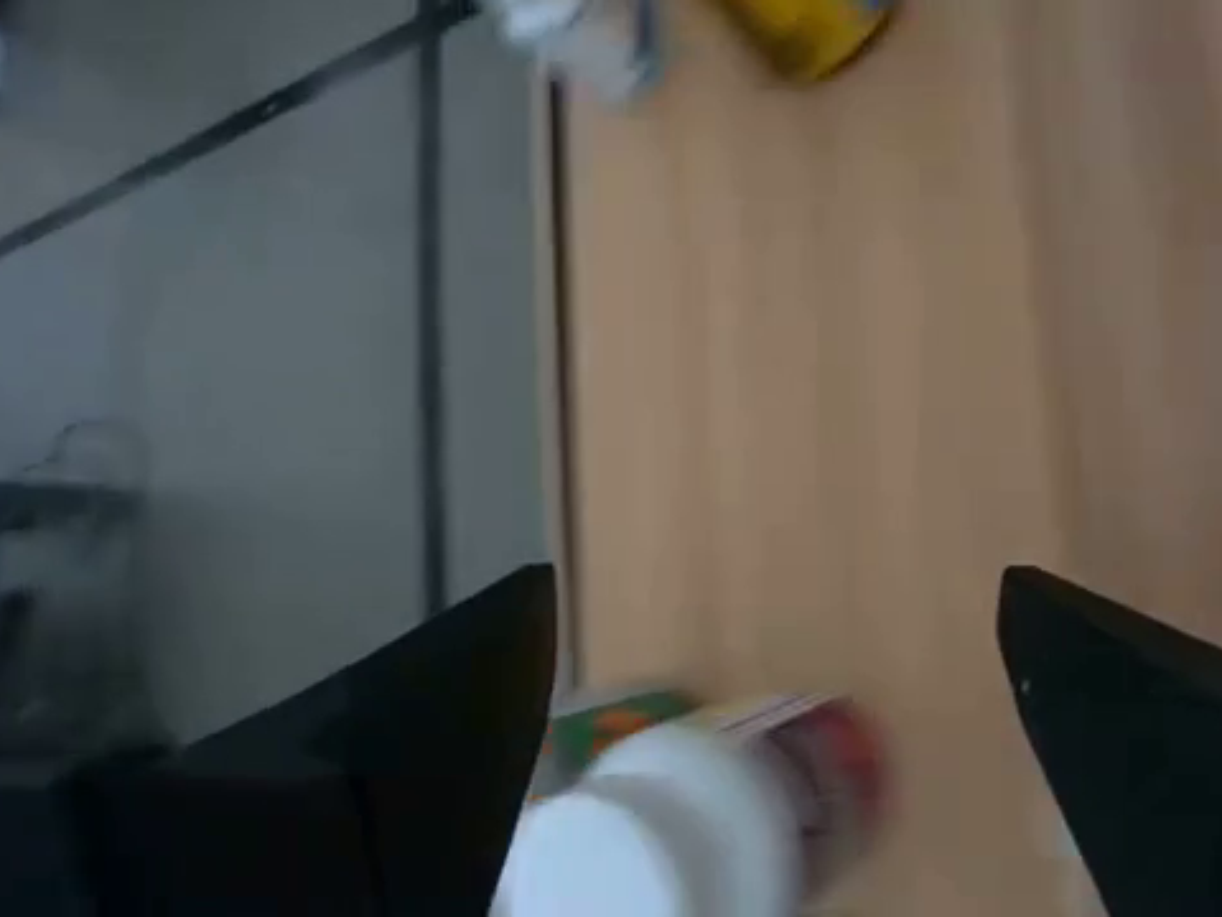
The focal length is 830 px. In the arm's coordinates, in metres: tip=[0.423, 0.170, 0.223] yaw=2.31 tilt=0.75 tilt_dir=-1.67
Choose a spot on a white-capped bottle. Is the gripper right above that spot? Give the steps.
White-capped bottle: pixel (663, 816)
Spot straight below the gripper: (1054, 613)
Error right in the picture: about -0.064 m
Error up in the picture: about -0.045 m
Picture right, in the arm's axes = (cos(yaw), sin(yaw)) = (cos(2.31), sin(2.31)) = (-0.674, 0.739)
Picture up, in the arm's axes = (-sin(yaw), cos(yaw)) = (-0.739, -0.674)
Move = error right * picture right + error up * picture up = -0.064 * (-0.674, 0.739) + (-0.045) * (-0.739, -0.674) = (0.076, -0.017) m
Goal = tip + move = (0.423, 0.170) + (0.076, -0.017) = (0.499, 0.153) m
Distance to move = sqrt(0.076^2 + (-0.017)^2) = 0.078 m
Lined up (within 0.02 m)? 0.078 >= 0.02, so no
